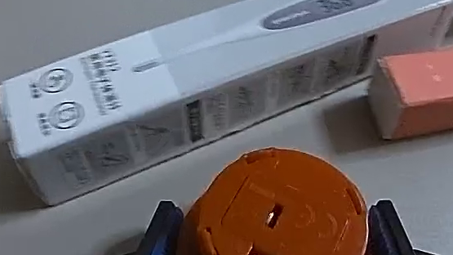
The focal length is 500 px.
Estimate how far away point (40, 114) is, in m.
0.11
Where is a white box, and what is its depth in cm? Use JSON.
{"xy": [109, 112], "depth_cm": 11.6}
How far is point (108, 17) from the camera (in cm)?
17.3
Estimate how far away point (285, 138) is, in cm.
14.8
